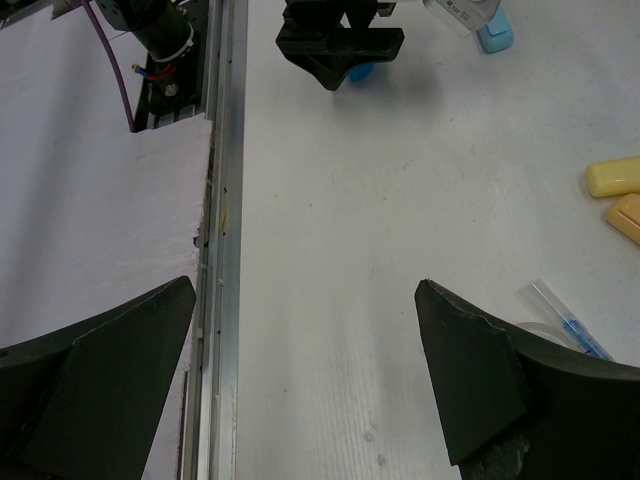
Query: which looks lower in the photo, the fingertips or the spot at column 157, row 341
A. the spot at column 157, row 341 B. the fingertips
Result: A
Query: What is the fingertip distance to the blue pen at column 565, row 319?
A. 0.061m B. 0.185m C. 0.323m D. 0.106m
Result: B
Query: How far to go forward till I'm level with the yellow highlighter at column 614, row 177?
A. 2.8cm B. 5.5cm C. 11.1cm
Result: C
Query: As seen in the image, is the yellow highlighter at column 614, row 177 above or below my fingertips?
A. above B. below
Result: A
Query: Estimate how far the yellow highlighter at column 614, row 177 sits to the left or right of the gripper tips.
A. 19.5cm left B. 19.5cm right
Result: B
